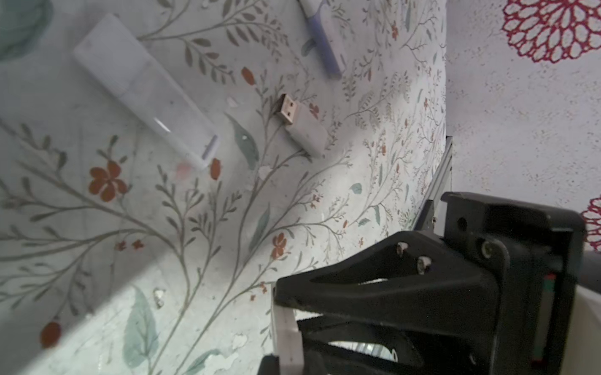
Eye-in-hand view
The distance from the camera to the bare plug at 303,127 is 182mm.
The distance from the camera to the small white usb drive at 291,365 is 82mm.
The distance from the camera to the spot at pixel 135,67 is 101mm.
The distance from the camera to the spot at pixel 394,364 is 110mm.
The distance from the camera to the spot at pixel 537,53 is 523mm.
The distance from the camera to the spot at pixel 87,203 is 91mm.
The distance between the lens and the spot at pixel 200,152 is 124mm.
